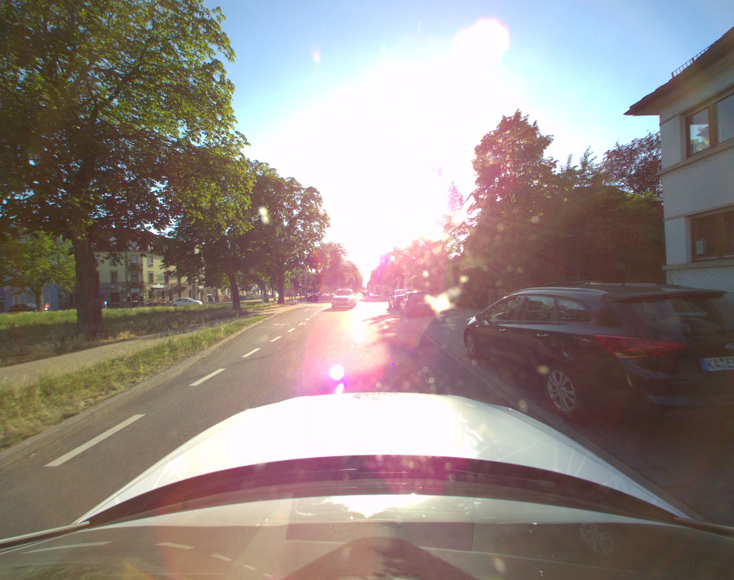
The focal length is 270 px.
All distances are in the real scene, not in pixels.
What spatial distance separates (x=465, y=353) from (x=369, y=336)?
3.61m

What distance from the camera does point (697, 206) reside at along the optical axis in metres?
7.81

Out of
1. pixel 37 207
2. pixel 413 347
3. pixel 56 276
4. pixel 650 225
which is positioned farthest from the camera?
pixel 56 276

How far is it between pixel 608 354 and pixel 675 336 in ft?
1.66

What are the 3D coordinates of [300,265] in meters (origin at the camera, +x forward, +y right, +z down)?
(29.44, -7.64, -2.38)

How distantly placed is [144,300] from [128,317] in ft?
184

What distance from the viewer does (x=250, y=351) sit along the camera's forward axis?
23.7ft

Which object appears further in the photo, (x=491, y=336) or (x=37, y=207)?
(x=37, y=207)

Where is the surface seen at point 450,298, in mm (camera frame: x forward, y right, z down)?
(20245, 5778, 730)

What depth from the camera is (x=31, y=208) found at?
8193 mm

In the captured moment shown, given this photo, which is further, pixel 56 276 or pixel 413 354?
pixel 56 276

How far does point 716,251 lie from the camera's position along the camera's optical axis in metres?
7.57

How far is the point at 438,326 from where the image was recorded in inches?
408

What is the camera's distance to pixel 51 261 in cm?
3077

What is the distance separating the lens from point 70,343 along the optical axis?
7474 mm

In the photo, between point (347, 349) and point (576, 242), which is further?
point (576, 242)

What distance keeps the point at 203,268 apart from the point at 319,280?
5045 centimetres

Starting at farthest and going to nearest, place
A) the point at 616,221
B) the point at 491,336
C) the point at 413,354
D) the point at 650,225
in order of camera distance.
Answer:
the point at 616,221 > the point at 650,225 > the point at 413,354 > the point at 491,336

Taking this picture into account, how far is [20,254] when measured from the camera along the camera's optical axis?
26475mm

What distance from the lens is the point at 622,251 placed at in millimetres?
13130

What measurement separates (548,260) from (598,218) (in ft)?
8.89

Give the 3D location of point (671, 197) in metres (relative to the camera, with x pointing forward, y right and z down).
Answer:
(8.46, 9.22, -2.77)

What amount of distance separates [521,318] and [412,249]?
2915 centimetres
